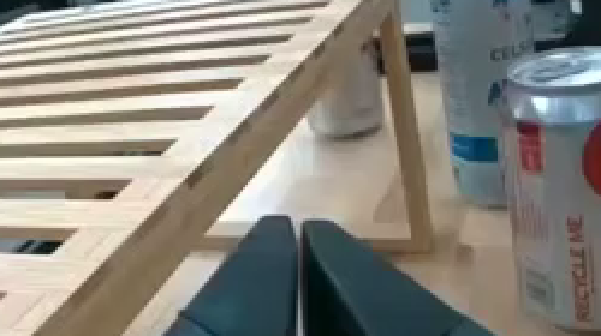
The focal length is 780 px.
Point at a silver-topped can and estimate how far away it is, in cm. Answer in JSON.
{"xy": [580, 123], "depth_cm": 32.2}
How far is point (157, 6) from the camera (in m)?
0.458
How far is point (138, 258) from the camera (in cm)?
17.8
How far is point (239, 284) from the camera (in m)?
0.082
